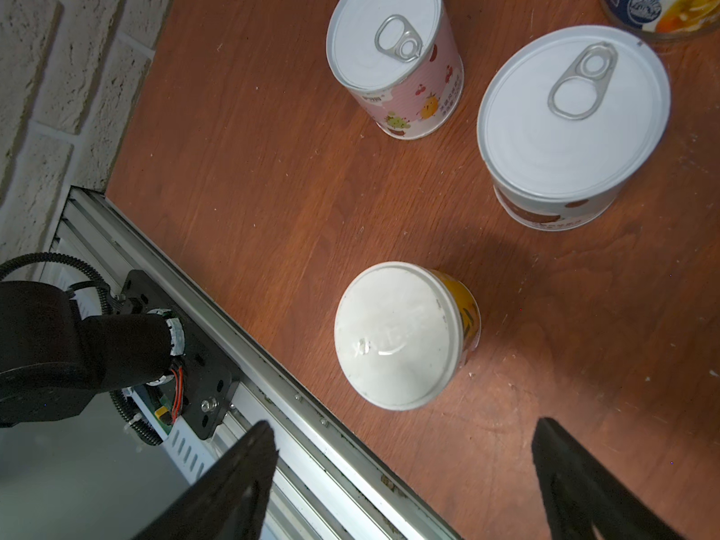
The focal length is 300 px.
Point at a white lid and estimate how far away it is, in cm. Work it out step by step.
Position in the image: (557, 158)
Edge pixels: (565, 29), (582, 196)
Size in pixels = sqrt((582 - 565)^2 + (196 - 29)^2) = 168 px
Physical size: about 7.4 cm
Depth = focal length * physical size / size in pixels = 300 * 7.4 / 168 = 13.2 cm
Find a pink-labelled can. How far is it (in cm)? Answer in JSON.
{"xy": [395, 62], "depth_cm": 17.4}
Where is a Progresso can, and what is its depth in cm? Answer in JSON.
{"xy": [656, 19], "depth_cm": 16.3}
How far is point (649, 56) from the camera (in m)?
0.125
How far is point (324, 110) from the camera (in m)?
0.270
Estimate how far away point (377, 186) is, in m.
0.242
